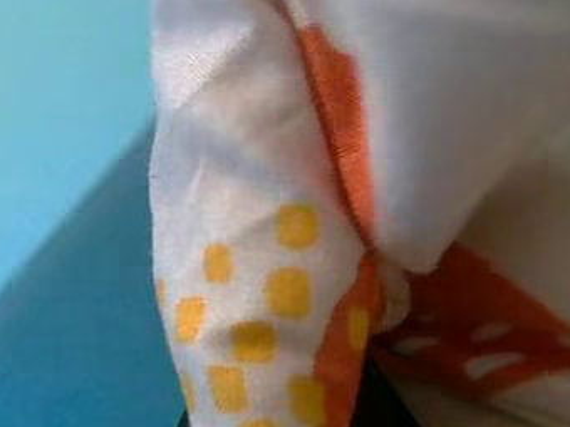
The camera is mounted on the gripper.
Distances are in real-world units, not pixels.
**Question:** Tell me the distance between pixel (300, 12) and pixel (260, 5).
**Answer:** approximately 0.2 inches

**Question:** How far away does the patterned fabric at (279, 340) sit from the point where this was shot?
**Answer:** approximately 2.5 inches

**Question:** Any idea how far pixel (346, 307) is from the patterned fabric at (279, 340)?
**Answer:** approximately 0.3 inches

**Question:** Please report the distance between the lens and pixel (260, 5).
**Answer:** approximately 3.0 inches

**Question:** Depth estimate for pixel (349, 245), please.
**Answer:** approximately 2.6 inches

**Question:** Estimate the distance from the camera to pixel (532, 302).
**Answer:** approximately 3.3 inches

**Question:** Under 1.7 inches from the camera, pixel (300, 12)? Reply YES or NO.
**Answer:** NO

